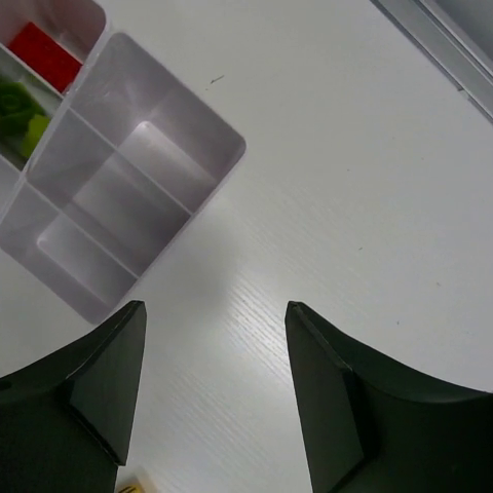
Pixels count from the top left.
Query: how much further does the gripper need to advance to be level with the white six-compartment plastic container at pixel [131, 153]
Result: 201 millimetres.
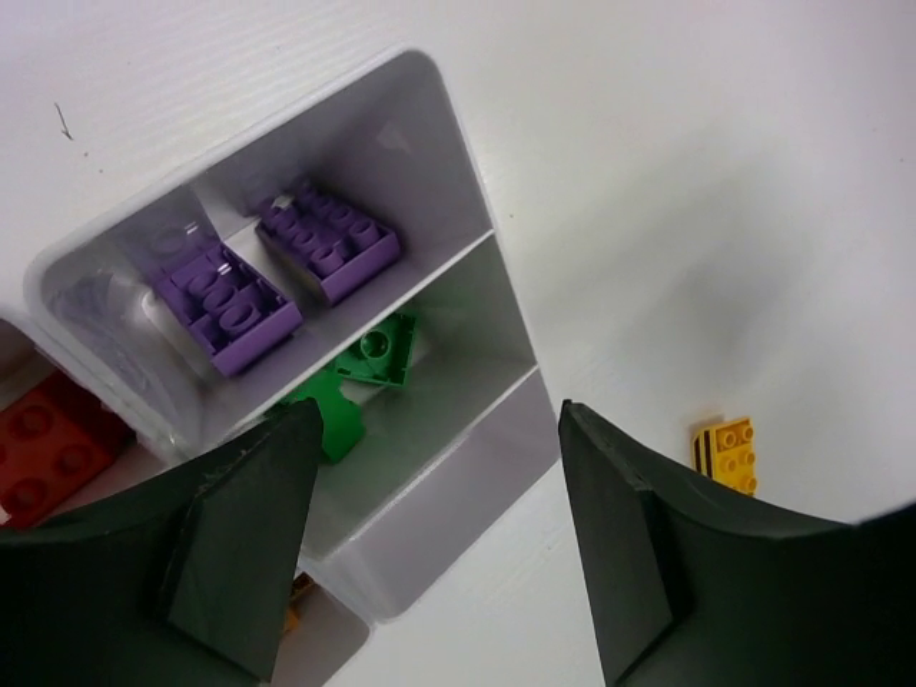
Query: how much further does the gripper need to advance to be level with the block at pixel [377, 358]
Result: 64 millimetres.
